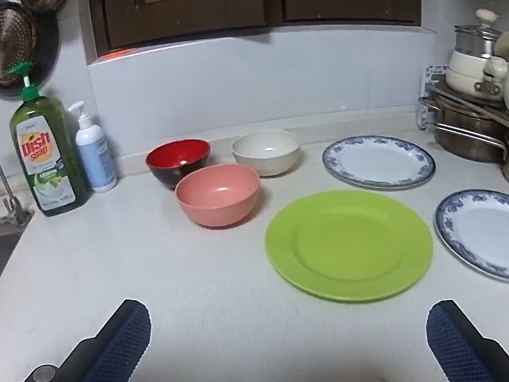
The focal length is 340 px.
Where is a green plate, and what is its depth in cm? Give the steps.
Position in the image: (349, 246)
Opposite edges: (266, 246), (432, 246)
Size in pixels = 432 − 266 = 166 px
Actual size ≈ 21.4 cm
Depth = focal length × actual size ÷ size in pixels = 340 × 21.4 ÷ 166 = 43.8 cm
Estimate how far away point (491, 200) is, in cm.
50.1
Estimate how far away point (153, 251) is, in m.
0.452
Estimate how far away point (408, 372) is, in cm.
28.1
